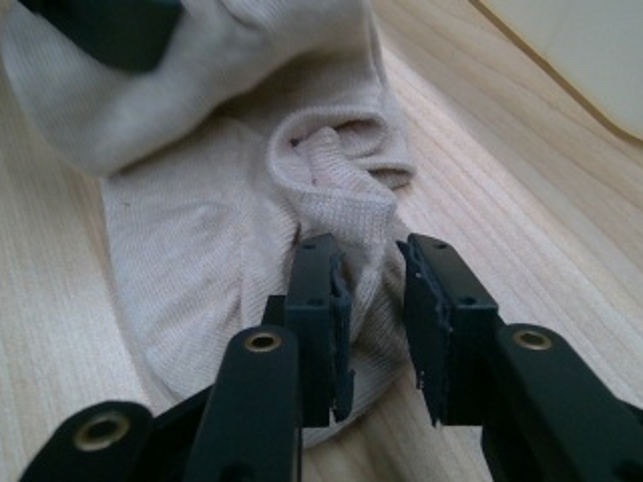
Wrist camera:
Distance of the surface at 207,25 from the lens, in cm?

Around 8.7cm

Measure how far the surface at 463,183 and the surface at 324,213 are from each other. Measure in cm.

Around 5.9cm

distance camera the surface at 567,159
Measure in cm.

Around 13.6cm

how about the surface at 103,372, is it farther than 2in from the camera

Yes

